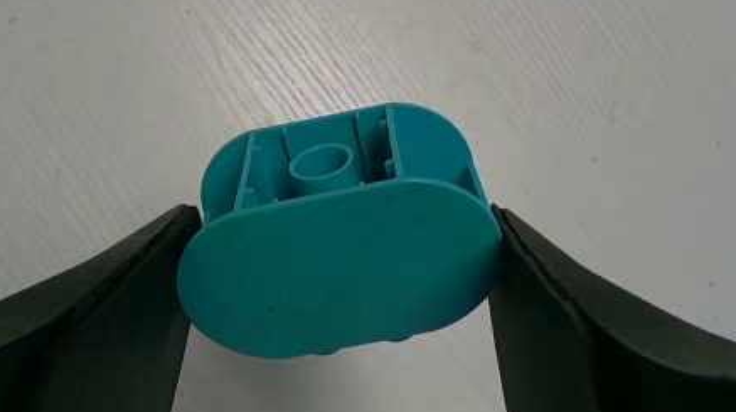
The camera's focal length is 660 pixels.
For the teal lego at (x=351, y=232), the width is 6 centimetres.
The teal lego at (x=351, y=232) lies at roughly 12 centimetres from the camera.
